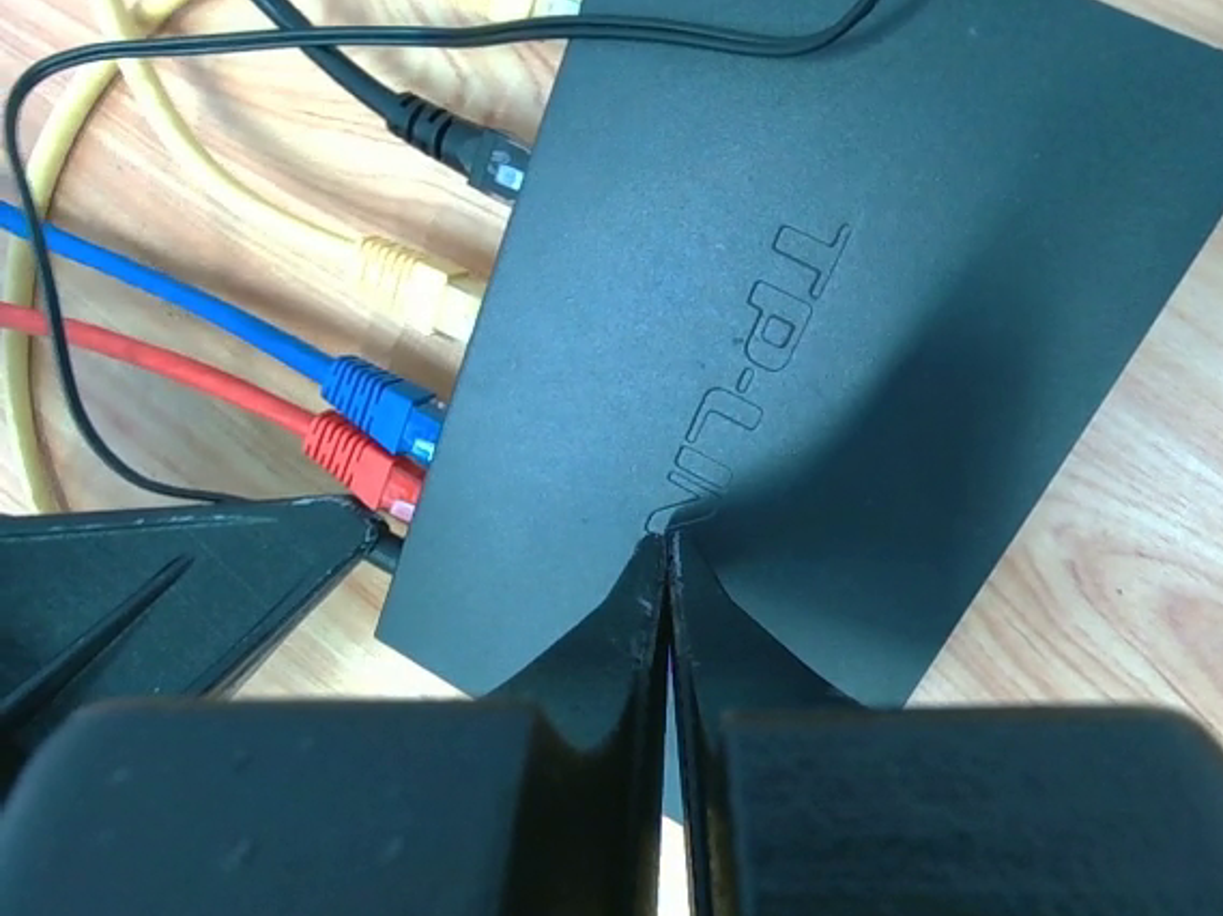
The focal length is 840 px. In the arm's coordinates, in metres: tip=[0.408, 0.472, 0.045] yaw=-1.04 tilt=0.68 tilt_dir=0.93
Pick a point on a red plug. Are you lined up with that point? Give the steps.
Red plug: pixel (362, 463)
Spot straight below the gripper: (672, 547)
Error right in the picture ≈ -0.072 m
Error up in the picture ≈ 0.008 m
Picture right, in the arm's axes = (cos(yaw), sin(yaw)) = (cos(-1.04), sin(-1.04)) = (0.506, -0.862)
Picture up, in the arm's axes = (-sin(yaw), cos(yaw)) = (0.862, 0.506)
Move = error right * picture right + error up * picture up = -0.072 * (0.506, -0.862) + 0.008 * (0.862, 0.506) = (-0.030, 0.066) m
Goal = tip + move = (0.408, 0.472) + (-0.030, 0.066) = (0.378, 0.538) m
Distance to move = sqrt((-0.030)^2 + 0.066^2) = 0.072 m
Lined up (within 0.02 m)? 0.072 >= 0.02, so no
